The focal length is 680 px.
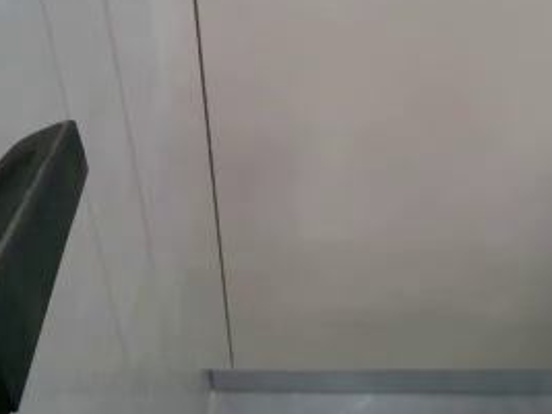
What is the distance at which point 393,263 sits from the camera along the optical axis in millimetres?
757

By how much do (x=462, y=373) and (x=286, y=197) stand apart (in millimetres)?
362

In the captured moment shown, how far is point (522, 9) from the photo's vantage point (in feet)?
1.84

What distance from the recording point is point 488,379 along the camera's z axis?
879 millimetres

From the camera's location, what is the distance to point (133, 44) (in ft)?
1.67

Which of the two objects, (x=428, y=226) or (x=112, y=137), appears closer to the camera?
(x=112, y=137)

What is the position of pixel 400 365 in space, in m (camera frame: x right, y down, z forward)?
(0.158, 0.200, 0.866)

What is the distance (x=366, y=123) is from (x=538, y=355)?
1.290 feet

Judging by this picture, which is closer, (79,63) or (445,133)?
(79,63)

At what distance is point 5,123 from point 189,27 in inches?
11.71

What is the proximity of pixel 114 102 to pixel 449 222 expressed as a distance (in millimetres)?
390

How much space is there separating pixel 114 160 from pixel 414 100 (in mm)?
294

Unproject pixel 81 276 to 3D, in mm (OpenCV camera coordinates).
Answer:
(-121, 43, 425)

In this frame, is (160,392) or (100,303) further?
(160,392)

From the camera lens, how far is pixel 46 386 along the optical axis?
378mm

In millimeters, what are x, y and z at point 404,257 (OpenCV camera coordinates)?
(143, 55, 751)

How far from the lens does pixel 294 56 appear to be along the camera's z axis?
0.61 metres

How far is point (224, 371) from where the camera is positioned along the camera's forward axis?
0.83m

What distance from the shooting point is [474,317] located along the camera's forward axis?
79.8cm

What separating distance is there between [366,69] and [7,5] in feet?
1.19

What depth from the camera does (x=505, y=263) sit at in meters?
0.74
